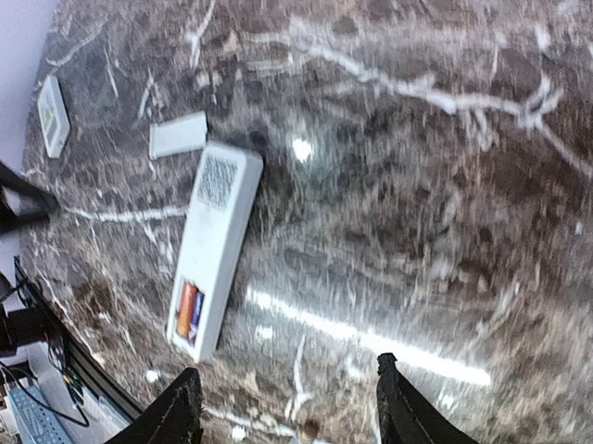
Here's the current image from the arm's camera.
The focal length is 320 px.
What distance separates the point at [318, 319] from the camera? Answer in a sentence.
From the lens, the point at [318, 319] is about 7.1 inches away.
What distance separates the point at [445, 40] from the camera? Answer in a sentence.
From the lens, the point at [445, 40] is about 5.3 inches away.
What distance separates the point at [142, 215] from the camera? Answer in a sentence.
From the lens, the point at [142, 215] is about 10.0 inches away.
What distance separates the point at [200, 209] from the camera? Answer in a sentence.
From the lens, the point at [200, 209] is about 7.5 inches away.
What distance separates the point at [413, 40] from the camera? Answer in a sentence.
From the lens, the point at [413, 40] is about 5.6 inches away.
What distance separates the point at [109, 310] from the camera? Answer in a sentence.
From the lens, the point at [109, 310] is about 11.7 inches away.
